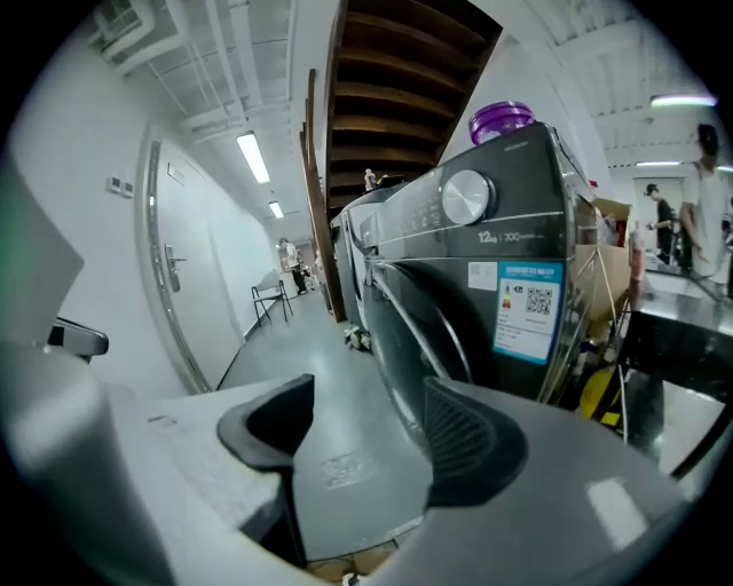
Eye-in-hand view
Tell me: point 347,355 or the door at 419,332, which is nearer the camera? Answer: the door at 419,332
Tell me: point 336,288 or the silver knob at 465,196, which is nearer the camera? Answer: the silver knob at 465,196
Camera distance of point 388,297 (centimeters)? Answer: 33.3 centimeters
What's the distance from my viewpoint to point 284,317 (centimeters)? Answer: 263.9 centimeters
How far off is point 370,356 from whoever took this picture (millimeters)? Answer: 1257 millimeters
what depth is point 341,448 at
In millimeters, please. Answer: 609 millimeters
